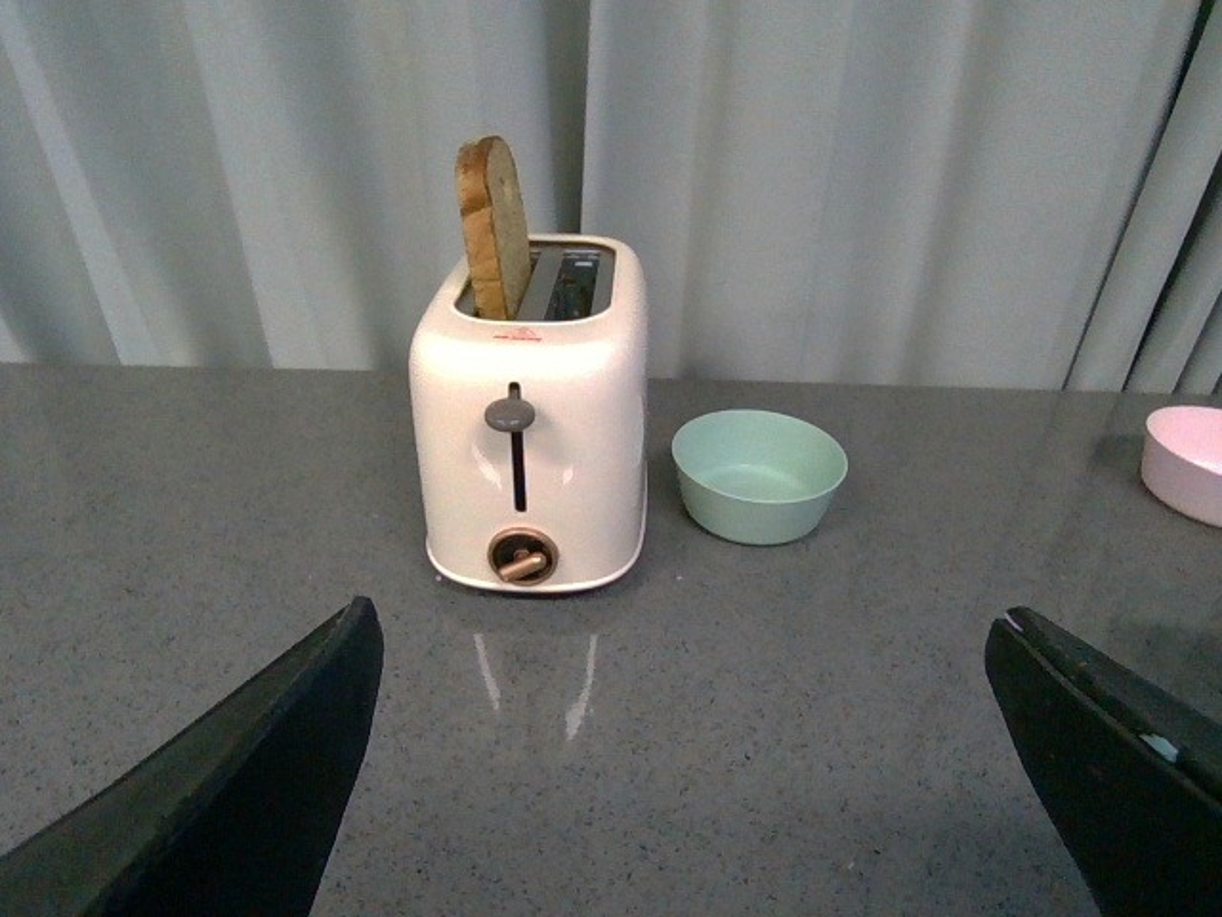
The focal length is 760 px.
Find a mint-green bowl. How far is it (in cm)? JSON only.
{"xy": [760, 472], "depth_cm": 58.0}
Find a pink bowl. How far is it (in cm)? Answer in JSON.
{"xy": [1180, 459], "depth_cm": 54.4}
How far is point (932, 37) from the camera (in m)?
0.57
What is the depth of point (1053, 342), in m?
0.71
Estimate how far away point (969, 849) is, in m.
0.33
